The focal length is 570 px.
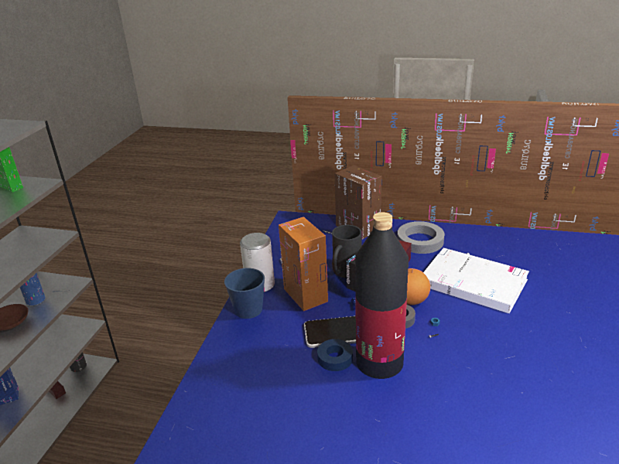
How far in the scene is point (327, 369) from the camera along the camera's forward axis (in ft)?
3.42

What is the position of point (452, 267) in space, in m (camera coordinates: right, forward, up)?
(0.319, 1.265, -0.080)

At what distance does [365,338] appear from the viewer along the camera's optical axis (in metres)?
0.98

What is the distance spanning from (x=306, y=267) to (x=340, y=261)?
147 mm

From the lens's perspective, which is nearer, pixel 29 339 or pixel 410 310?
pixel 410 310

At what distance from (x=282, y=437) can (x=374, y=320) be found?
242 millimetres

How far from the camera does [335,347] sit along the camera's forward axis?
1.08 m

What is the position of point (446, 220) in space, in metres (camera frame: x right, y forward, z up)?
(0.412, 1.707, 0.036)

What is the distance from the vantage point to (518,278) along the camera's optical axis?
1.22m

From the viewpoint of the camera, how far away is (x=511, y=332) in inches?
43.66

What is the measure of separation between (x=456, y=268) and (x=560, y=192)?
0.53 m

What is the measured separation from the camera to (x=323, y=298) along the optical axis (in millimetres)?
1208

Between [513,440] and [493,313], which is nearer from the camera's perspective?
[513,440]

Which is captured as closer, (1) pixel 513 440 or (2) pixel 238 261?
(1) pixel 513 440

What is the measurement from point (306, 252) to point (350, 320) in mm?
168

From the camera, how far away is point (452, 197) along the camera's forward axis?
1.67m

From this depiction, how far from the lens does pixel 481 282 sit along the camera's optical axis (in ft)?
3.98
